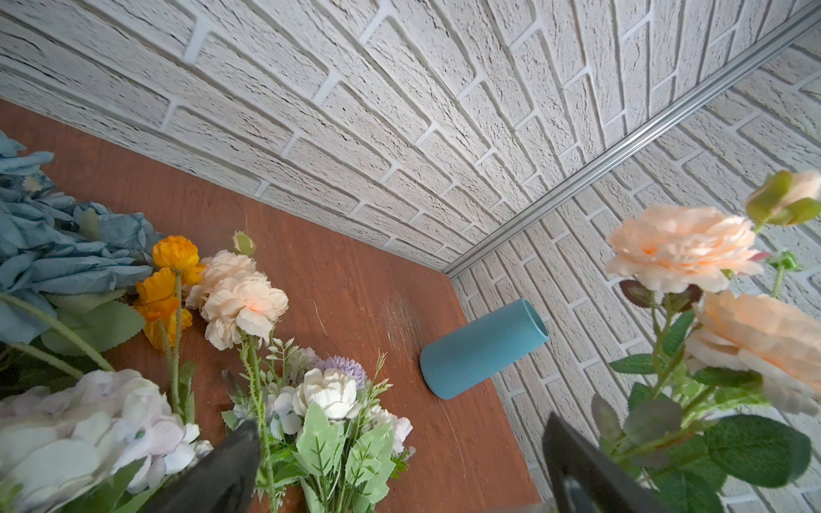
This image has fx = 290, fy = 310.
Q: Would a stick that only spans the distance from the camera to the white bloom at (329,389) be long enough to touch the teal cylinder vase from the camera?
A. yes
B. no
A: B
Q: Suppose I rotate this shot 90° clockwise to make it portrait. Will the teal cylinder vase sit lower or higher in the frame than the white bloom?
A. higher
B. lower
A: B
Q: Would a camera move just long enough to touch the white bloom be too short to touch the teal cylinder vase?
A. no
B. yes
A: B
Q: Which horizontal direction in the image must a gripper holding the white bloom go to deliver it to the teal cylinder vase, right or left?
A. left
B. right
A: B
